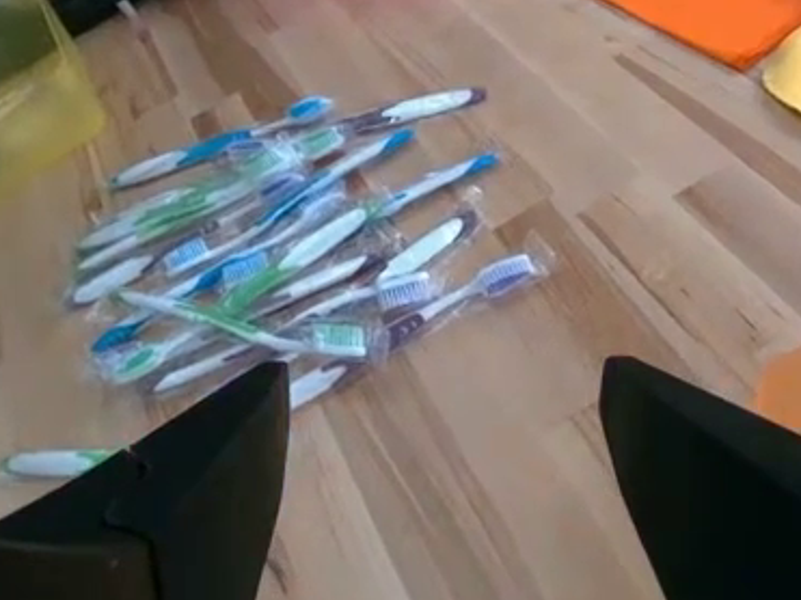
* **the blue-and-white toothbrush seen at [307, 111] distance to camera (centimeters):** 51.0
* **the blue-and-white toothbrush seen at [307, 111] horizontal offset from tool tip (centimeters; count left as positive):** 7.2
